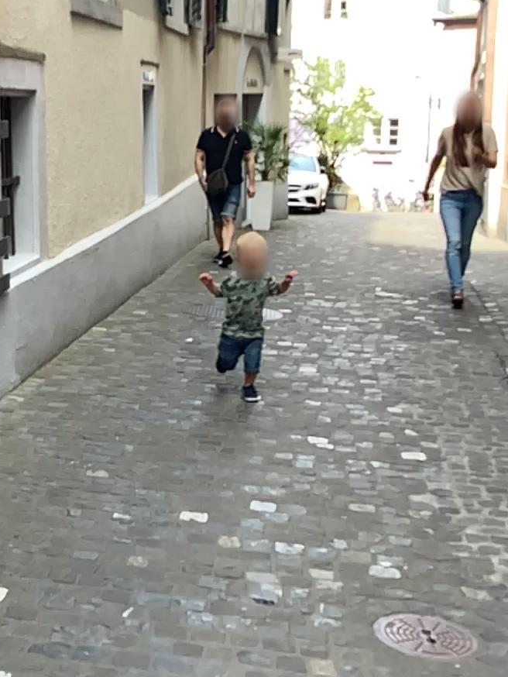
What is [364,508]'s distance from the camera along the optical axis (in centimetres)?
456

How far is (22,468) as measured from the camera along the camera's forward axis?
4.70m

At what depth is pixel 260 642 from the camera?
11.0 ft

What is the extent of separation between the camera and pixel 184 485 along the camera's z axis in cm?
468

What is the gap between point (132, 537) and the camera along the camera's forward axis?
4066 millimetres

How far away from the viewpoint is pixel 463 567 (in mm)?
4069
